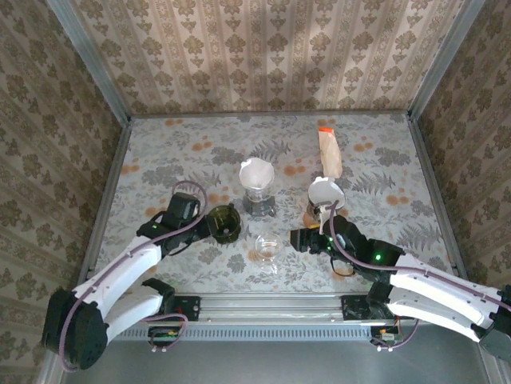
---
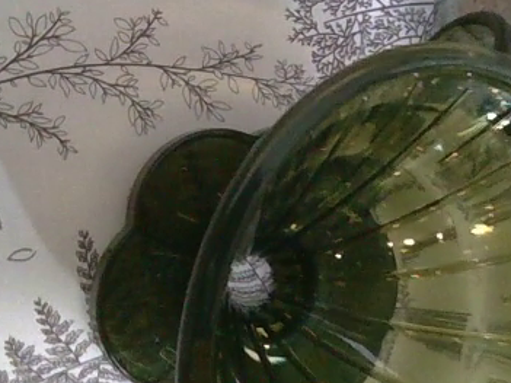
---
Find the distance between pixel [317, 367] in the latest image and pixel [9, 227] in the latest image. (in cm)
I'd say 9.2 cm.

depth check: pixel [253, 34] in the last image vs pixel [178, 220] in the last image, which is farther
The farther one is pixel [253, 34] in the last image.

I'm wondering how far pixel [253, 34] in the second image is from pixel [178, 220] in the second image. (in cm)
6.4 cm

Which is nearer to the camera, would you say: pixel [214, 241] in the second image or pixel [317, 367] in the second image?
Pixel [214, 241] in the second image is closer.

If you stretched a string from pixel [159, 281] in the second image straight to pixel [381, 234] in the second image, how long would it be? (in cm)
6.0 cm

